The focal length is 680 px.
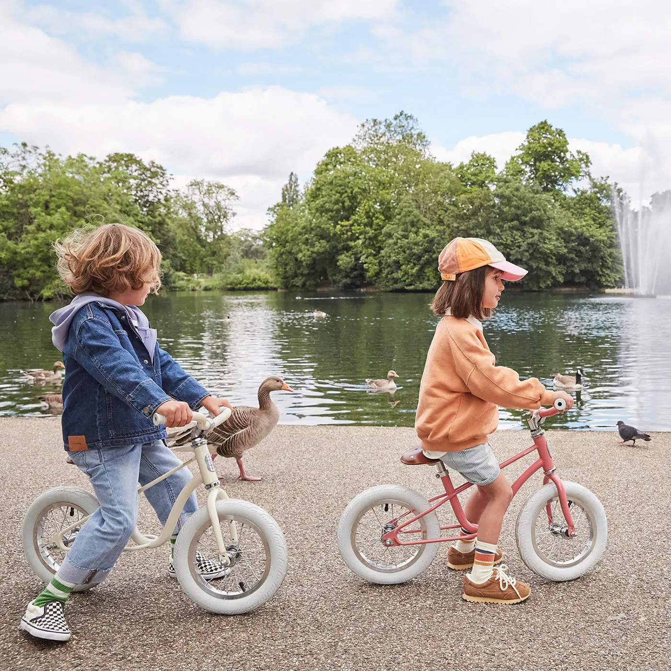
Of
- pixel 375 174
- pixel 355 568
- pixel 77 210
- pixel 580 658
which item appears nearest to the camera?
pixel 580 658

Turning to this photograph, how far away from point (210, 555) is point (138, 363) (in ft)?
4.14

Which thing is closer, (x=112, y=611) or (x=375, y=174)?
(x=112, y=611)

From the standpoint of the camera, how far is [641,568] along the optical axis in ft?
12.7

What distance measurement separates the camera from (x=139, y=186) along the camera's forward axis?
2475 inches

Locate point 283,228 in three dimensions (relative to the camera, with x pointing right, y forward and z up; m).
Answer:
(-5.51, 72.69, 11.41)

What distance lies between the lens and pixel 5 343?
2316cm

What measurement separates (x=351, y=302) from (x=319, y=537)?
43.6 metres

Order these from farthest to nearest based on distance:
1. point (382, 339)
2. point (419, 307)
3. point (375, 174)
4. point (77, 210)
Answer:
point (375, 174) > point (77, 210) > point (419, 307) > point (382, 339)

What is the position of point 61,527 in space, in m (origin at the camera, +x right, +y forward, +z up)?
(-1.49, 3.68, -1.04)

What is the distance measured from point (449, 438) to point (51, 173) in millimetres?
56732

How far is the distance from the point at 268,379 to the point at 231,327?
23586mm

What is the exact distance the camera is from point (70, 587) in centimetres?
308

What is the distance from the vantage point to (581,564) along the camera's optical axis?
372cm

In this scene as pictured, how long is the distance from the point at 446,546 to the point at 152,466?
199cm

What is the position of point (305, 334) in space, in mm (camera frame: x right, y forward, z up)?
(-1138, 25812, 46)

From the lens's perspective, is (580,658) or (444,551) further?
(444,551)

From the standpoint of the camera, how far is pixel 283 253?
71.8m

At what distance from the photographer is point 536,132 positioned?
6334 cm

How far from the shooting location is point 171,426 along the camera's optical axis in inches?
115

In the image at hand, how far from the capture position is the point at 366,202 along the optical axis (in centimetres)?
6462

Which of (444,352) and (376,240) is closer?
(444,352)

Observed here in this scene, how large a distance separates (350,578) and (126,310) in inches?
75.9
